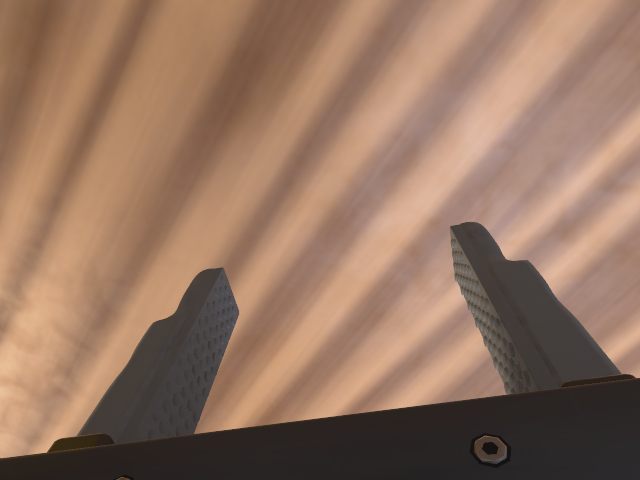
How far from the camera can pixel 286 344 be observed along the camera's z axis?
0.979 ft

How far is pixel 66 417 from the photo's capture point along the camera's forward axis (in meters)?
0.34

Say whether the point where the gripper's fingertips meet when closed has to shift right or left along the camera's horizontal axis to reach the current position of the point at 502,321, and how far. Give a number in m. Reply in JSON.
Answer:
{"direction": "right", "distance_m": 0.033}

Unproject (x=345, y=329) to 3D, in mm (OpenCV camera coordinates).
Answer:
(17, 59, 290)

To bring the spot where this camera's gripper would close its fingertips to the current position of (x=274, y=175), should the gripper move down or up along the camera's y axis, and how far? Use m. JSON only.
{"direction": "up", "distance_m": 0.047}

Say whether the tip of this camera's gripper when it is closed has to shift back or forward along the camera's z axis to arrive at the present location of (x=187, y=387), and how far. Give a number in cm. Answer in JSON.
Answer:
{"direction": "back", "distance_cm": 3.9}

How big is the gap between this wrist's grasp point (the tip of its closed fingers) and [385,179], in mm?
108

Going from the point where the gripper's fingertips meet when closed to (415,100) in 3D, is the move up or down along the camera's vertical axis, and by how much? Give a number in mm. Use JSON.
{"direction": "up", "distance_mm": 83}

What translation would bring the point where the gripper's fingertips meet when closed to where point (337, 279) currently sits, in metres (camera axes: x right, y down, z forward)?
(0.005, 0.014, 0.122)

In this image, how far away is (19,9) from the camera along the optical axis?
218mm

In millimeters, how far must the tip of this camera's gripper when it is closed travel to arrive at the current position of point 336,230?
109

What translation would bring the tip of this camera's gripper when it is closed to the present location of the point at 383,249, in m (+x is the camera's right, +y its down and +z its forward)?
(0.032, -0.005, 0.112)

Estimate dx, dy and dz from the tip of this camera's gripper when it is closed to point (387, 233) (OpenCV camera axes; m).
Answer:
(0.034, -0.015, 0.107)

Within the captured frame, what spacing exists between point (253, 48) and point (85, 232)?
0.15 metres

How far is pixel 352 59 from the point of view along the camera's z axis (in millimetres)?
220

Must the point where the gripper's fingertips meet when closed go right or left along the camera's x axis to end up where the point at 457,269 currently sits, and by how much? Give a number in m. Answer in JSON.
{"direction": "right", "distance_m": 0.037}

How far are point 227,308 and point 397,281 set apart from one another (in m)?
0.15

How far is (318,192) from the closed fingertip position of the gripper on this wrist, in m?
0.11

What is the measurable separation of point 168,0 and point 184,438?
0.699ft

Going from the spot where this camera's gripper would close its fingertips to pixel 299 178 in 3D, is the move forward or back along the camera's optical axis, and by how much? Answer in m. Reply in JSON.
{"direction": "forward", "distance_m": 0.095}
